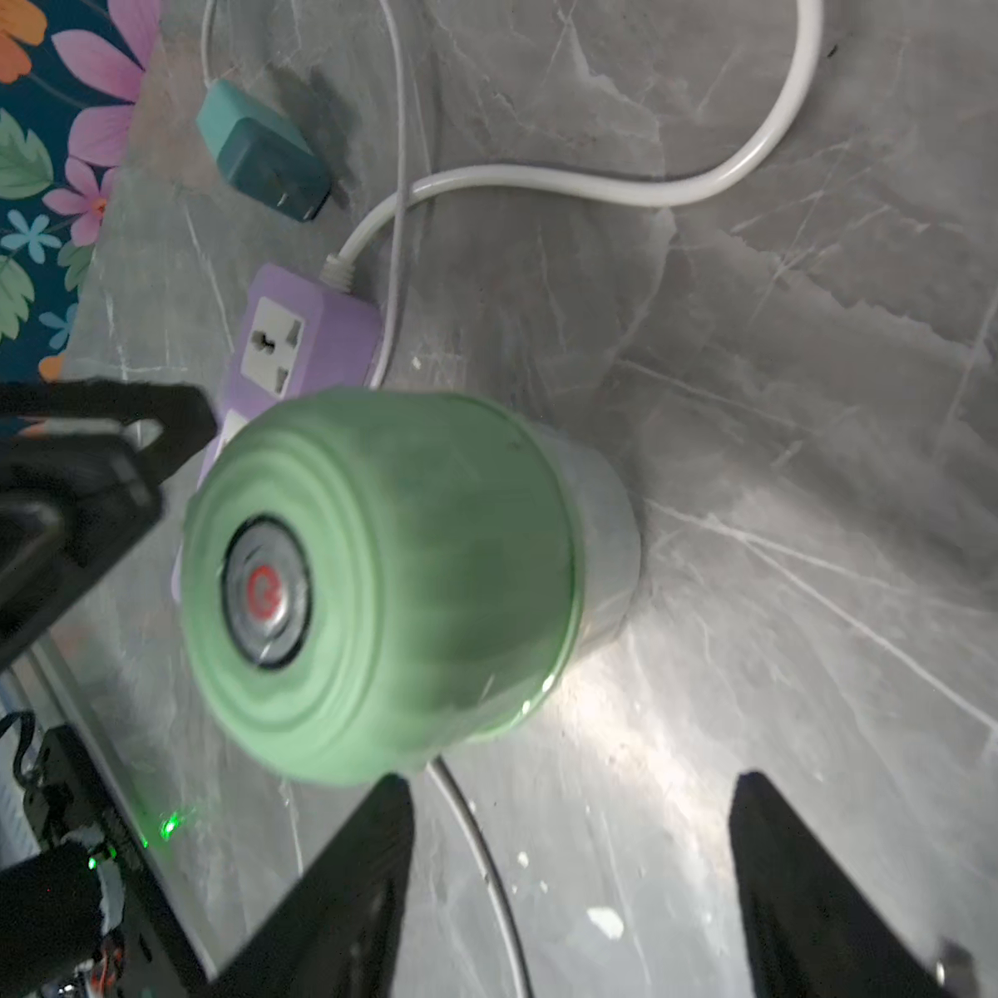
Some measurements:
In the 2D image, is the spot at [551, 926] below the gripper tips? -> yes
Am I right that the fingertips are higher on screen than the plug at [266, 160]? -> no
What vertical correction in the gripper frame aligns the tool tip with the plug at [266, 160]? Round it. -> 4 in up
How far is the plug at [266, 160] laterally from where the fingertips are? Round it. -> 5 in left
